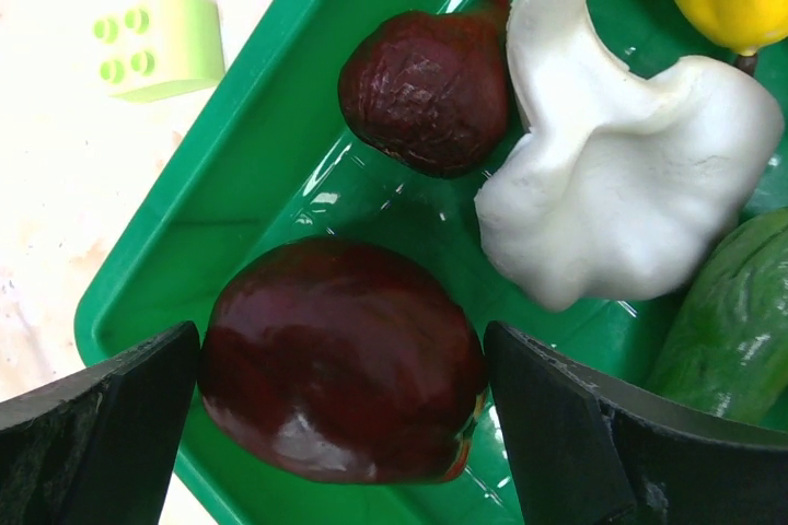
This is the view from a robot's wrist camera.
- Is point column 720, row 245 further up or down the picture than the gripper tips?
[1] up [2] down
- 1
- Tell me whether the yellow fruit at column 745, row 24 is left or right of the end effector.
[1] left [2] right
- 2
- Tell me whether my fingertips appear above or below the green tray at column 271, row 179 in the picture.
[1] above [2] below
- 2
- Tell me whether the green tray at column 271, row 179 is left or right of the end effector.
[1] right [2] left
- 2
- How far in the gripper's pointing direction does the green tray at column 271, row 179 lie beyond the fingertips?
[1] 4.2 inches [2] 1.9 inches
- 2
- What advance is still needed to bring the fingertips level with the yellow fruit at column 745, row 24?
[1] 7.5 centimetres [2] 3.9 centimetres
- 2
